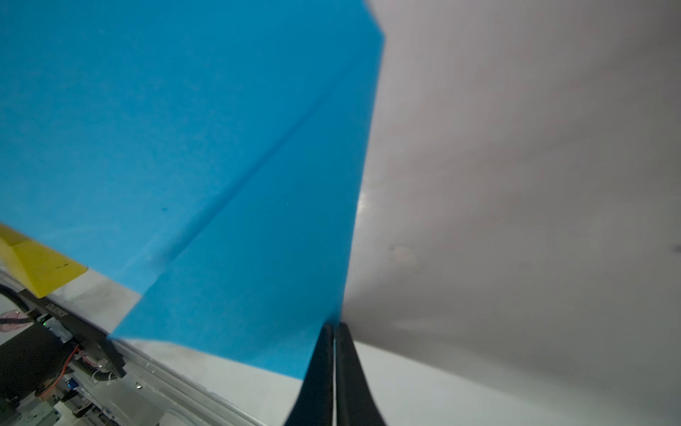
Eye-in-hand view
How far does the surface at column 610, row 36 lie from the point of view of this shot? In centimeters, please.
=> 3.8
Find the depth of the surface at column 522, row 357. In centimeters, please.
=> 7.1
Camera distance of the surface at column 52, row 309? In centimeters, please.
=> 30.8
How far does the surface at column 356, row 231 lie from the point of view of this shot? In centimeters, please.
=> 7.4
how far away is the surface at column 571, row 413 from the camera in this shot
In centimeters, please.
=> 7.3
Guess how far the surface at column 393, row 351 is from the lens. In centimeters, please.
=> 9.2
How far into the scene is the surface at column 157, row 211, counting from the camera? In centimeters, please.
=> 7.5
